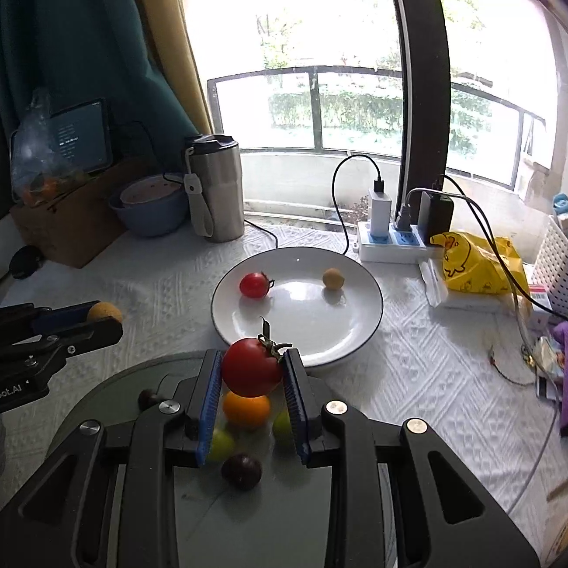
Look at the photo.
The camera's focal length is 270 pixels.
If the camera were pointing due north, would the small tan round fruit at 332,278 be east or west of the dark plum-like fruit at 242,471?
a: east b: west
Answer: a: east
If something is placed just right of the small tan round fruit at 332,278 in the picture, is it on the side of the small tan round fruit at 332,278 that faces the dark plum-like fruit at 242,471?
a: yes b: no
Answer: b: no
